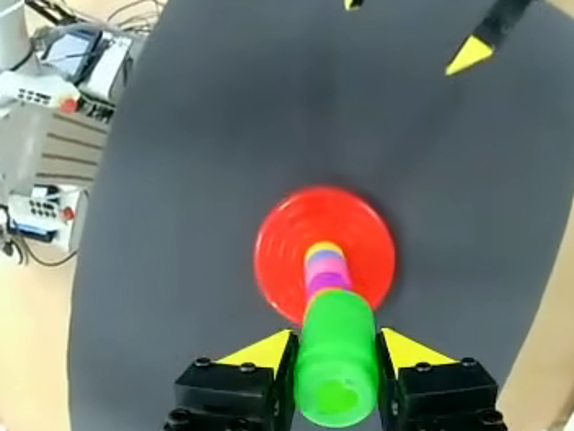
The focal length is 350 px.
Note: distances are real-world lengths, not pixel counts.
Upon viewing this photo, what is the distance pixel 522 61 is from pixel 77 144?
86.4 centimetres

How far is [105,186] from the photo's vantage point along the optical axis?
1.470 ft

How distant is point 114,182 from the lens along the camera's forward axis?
446 mm

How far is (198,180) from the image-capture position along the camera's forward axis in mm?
436

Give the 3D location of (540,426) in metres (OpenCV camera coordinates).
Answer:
(1.150, 1.047, 1.082)

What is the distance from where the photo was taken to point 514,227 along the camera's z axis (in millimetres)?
403

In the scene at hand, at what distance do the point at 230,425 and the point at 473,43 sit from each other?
0.795 ft

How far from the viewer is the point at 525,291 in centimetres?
40.4

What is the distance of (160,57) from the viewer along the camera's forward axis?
43.4cm

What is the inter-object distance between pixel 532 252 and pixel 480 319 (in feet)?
0.41

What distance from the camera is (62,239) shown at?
0.92m

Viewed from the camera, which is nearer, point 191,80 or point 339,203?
point 339,203

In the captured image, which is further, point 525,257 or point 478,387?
point 525,257

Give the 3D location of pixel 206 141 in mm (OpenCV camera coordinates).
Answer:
(-106, -94, 433)

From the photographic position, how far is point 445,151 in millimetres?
407

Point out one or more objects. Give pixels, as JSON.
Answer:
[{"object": "green cylinder", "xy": [338, 376]}]

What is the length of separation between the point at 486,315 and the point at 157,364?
48.3cm

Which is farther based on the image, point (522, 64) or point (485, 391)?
point (522, 64)
